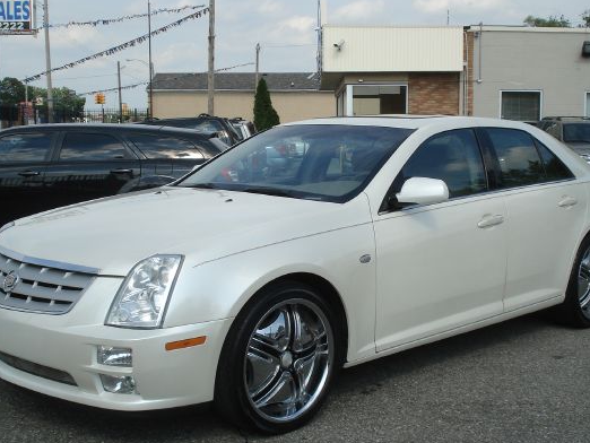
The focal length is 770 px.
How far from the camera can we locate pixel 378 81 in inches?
925

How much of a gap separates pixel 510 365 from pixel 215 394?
2189 millimetres

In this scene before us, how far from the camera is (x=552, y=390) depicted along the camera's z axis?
14.3ft

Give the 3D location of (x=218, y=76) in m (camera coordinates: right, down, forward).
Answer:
(-7.13, -13.58, 72.17)

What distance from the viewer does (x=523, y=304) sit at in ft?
16.6

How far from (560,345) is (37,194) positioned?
6189 millimetres

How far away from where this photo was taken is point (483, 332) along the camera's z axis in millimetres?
5625

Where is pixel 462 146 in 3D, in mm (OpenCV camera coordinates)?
(1070, -479, 4910)

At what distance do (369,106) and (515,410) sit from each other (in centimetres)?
2058

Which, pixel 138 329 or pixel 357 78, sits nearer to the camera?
pixel 138 329

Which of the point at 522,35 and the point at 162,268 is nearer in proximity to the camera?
the point at 162,268

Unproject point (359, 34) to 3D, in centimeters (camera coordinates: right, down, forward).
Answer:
(191, -549, 2262)

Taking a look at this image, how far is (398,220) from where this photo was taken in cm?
423

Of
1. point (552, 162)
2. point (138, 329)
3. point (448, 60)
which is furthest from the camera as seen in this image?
point (448, 60)

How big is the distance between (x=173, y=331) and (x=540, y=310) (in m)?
3.36

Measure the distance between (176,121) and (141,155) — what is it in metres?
5.92

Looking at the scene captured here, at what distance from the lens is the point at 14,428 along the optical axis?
12.2ft

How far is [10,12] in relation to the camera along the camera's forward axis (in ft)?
91.1

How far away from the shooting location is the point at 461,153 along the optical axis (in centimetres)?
488

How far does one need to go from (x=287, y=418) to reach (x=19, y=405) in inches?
55.5

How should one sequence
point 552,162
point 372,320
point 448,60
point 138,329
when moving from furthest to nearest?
point 448,60
point 552,162
point 372,320
point 138,329

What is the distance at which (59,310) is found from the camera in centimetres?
340
